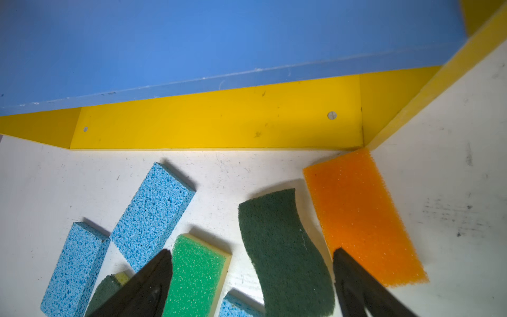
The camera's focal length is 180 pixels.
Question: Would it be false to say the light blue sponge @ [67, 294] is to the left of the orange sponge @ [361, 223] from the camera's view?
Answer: no

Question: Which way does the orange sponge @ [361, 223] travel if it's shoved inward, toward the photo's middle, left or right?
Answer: left

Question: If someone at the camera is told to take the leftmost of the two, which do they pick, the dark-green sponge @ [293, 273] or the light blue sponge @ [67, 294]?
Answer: the light blue sponge

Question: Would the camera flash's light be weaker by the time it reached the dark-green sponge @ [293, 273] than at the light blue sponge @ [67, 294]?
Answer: no

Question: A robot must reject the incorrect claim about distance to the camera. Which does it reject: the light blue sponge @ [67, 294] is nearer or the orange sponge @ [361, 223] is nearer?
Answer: the light blue sponge is nearer

